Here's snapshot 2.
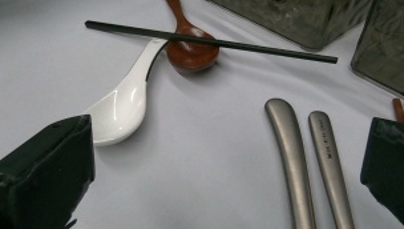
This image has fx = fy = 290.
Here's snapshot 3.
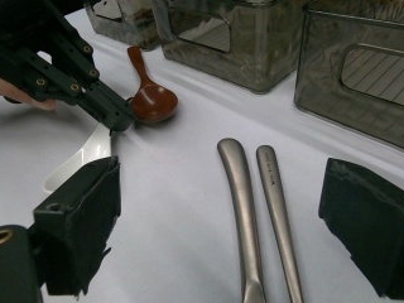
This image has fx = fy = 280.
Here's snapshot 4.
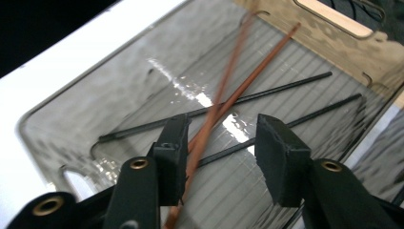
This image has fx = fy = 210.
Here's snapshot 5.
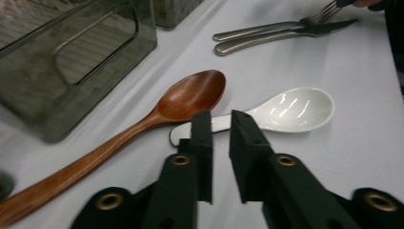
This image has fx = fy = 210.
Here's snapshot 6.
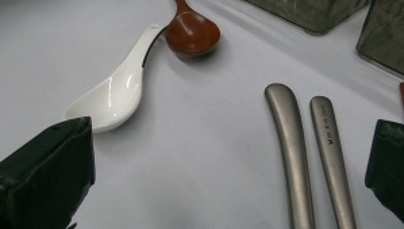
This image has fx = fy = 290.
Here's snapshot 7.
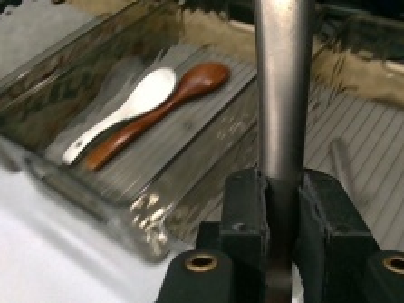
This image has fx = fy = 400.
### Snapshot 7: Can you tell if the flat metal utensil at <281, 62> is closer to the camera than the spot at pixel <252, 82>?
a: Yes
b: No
a: Yes

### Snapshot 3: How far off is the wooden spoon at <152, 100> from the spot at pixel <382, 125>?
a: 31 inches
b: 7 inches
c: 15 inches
b: 7 inches

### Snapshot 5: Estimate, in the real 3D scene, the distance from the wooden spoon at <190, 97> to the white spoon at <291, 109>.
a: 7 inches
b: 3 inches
b: 3 inches

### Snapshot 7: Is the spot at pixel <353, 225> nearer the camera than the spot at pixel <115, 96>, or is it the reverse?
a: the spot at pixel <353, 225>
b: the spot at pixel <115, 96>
a: the spot at pixel <353, 225>

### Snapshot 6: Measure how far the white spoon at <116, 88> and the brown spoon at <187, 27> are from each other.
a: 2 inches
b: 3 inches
b: 3 inches

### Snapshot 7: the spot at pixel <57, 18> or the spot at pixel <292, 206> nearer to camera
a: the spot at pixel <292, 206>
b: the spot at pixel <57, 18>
a: the spot at pixel <292, 206>

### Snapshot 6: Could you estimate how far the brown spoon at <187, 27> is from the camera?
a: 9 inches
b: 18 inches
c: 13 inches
a: 9 inches

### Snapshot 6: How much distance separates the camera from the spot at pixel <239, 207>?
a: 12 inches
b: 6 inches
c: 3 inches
b: 6 inches

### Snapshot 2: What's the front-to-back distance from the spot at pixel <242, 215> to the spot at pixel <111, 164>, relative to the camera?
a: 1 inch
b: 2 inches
a: 1 inch

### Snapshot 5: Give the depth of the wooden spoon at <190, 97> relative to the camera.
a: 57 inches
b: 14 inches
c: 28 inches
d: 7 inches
d: 7 inches

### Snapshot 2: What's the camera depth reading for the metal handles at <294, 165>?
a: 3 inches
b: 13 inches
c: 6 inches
c: 6 inches

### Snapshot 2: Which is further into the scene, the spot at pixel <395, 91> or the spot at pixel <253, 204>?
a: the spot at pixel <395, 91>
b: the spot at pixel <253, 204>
a: the spot at pixel <395, 91>

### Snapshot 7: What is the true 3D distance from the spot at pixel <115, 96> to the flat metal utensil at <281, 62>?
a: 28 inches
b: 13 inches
b: 13 inches

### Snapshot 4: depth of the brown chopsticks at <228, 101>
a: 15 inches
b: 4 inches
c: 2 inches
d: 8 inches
d: 8 inches

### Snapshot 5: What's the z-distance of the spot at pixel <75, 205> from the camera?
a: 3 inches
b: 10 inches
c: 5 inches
c: 5 inches

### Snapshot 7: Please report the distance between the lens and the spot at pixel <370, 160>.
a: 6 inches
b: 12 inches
b: 12 inches

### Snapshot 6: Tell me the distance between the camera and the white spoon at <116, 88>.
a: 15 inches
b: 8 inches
b: 8 inches

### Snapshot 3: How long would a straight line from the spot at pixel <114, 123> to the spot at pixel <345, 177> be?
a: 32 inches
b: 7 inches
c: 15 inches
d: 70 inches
b: 7 inches

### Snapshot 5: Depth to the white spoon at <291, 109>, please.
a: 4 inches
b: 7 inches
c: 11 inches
b: 7 inches

